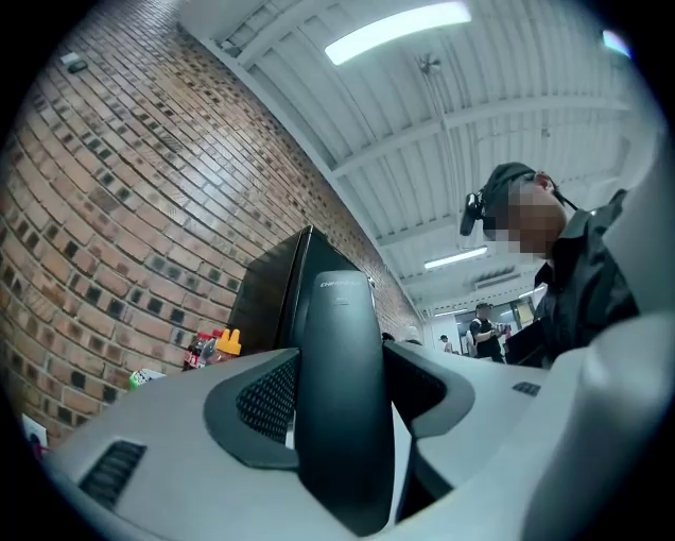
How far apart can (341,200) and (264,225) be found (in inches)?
46.75

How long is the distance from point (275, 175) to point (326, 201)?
597 millimetres

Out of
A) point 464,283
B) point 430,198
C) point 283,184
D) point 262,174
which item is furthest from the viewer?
point 464,283

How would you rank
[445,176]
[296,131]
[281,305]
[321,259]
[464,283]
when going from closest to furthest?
[281,305] < [321,259] < [296,131] < [445,176] < [464,283]

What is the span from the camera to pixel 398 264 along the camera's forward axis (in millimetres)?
3463

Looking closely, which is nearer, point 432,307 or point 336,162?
point 336,162

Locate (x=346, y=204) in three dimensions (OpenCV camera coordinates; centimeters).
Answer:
(10.7, -78.8, 182.7)

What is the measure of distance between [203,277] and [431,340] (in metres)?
5.18

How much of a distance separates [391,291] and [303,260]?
255.9 cm

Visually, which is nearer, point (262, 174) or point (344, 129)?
point (262, 174)

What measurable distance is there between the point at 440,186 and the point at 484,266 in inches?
98.39

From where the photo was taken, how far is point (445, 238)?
8.771 ft

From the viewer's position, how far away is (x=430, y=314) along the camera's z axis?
399.5 centimetres

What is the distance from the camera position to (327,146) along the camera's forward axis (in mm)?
1595

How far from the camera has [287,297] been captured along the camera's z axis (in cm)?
34.2

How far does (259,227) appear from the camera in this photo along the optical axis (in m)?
0.73

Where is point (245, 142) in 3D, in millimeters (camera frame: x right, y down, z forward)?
(-542, -748, 717)

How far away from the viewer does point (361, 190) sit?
2088 mm

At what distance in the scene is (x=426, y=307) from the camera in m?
3.89

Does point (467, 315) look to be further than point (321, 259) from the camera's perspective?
Yes

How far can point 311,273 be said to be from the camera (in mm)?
386

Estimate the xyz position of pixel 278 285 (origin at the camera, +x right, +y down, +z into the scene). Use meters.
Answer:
(-0.147, 0.037, 0.387)

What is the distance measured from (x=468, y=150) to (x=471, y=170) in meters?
0.32
